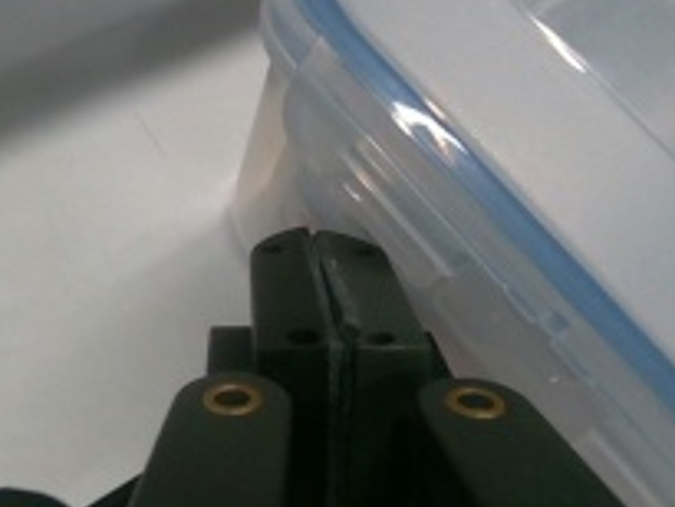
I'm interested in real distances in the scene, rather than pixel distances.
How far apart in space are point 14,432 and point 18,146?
0.059 m

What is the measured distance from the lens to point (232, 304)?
14.0cm

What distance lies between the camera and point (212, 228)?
0.146 meters

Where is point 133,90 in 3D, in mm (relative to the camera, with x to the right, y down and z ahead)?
(-45, -36, 156)

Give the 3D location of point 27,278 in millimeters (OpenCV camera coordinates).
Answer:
(-58, 5, 129)

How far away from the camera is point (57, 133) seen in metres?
0.146

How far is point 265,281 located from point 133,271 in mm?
47

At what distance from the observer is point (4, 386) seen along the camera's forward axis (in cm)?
11.9

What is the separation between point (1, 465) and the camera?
0.371ft

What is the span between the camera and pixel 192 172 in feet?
0.495

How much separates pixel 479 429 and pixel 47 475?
0.256ft

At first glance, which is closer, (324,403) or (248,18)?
(324,403)

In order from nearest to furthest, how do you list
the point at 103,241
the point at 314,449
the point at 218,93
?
the point at 314,449
the point at 103,241
the point at 218,93

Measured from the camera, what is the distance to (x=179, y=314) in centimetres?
13.6

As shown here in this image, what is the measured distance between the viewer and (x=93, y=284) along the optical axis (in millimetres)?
133

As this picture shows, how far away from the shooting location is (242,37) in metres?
0.172

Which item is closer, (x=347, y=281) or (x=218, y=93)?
(x=347, y=281)

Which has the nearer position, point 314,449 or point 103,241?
point 314,449

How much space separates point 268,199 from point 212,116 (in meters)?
0.030

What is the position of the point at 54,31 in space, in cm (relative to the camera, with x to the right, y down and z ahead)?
(-6.3, -4.9, 15.7)

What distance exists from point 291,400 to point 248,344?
0.012 metres

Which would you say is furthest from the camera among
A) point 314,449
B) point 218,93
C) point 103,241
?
point 218,93
